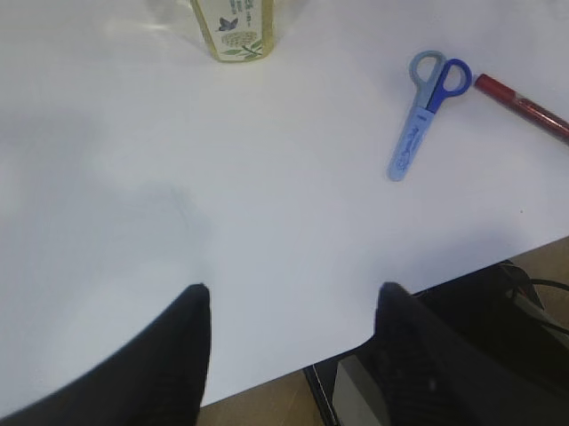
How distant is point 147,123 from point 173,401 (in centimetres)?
33.3

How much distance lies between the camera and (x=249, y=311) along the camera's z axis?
37.2 centimetres

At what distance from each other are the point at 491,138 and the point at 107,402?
0.394 m

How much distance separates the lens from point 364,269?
0.377 m

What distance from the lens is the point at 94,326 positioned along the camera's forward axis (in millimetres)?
369

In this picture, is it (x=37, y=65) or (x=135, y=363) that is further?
(x=37, y=65)

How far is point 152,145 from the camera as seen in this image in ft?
1.263

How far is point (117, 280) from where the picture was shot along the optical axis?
373 millimetres

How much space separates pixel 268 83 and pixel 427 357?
34.0cm

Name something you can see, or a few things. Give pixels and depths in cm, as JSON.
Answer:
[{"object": "red glue pen", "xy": [520, 106], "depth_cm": 38.4}]

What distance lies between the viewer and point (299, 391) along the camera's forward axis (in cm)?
110.1

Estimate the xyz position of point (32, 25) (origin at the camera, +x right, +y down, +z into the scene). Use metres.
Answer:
(-0.226, -0.155, 0.394)

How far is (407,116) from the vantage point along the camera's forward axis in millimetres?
391

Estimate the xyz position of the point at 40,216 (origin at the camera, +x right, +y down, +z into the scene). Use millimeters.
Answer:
(-209, 15, 377)

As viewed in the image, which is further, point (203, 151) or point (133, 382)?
point (203, 151)

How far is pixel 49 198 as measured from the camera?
1.244ft

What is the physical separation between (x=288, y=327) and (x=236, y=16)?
9.78 inches
